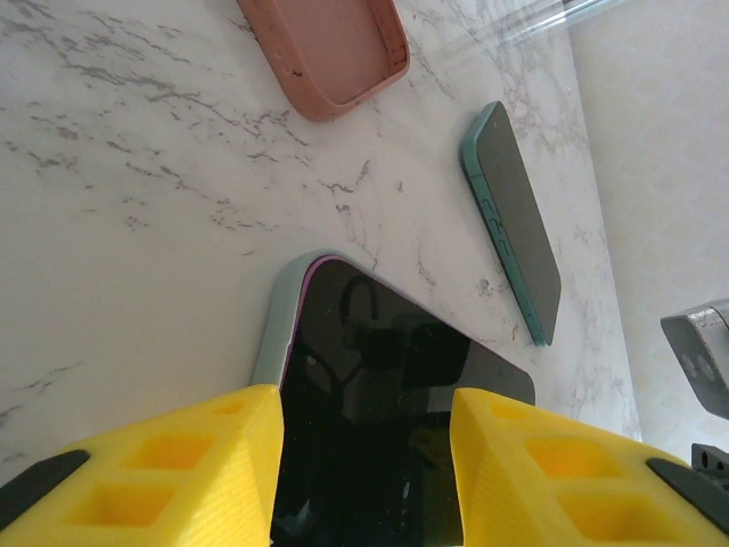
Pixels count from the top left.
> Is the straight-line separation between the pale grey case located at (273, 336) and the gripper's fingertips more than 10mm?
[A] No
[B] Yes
B
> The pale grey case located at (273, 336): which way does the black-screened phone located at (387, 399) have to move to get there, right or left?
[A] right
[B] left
B
